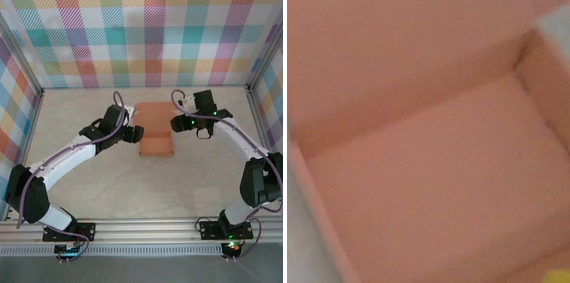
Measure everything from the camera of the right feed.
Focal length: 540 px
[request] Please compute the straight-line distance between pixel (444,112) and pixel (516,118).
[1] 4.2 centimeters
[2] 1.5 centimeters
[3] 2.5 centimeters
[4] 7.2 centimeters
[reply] [1]
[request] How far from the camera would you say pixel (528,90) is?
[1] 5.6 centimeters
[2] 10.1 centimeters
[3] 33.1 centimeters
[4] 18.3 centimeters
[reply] [3]
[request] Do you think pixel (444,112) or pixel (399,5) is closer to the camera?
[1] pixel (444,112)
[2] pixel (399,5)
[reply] [2]
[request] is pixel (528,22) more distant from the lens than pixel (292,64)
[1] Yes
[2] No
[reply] [1]
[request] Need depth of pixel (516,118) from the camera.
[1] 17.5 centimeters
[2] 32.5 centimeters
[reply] [2]
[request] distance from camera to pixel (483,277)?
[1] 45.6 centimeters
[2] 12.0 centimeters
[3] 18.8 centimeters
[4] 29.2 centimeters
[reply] [4]
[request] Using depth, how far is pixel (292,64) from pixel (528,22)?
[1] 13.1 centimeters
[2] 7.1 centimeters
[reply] [1]
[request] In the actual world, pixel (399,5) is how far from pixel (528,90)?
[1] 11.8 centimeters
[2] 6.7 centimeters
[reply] [1]
